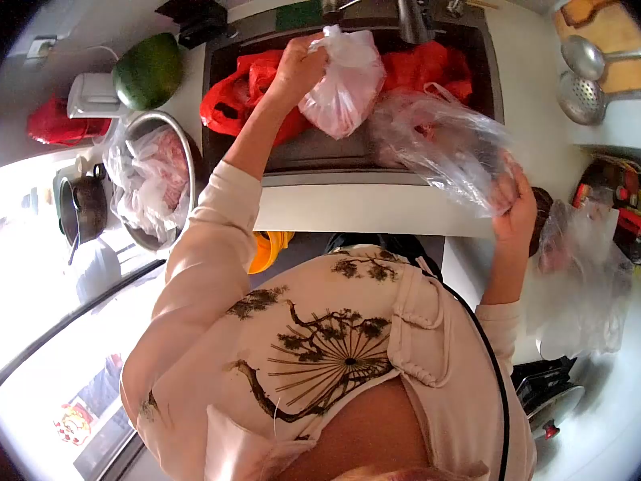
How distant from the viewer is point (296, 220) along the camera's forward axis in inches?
40.90

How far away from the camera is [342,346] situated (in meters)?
0.190

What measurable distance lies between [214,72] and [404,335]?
670 millimetres

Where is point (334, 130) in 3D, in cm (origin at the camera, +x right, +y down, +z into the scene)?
(2.3, -19.3, 39.8)

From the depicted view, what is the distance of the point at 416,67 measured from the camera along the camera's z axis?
1.340ft

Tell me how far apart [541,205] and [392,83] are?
1.337 feet

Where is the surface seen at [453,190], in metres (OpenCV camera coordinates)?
(0.206, -0.080, 0.337)

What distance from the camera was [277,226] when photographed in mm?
1042

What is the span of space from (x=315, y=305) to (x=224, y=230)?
0.170m

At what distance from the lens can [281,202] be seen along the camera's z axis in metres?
1.044

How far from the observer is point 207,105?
0.361 metres

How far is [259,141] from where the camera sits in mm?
291

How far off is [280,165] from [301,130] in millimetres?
103

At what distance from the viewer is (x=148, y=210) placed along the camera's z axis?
48.0cm

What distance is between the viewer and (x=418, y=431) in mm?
128

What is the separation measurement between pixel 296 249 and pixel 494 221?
3.428 ft

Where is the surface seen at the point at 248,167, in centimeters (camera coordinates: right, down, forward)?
(-9.5, -9.7, 30.6)
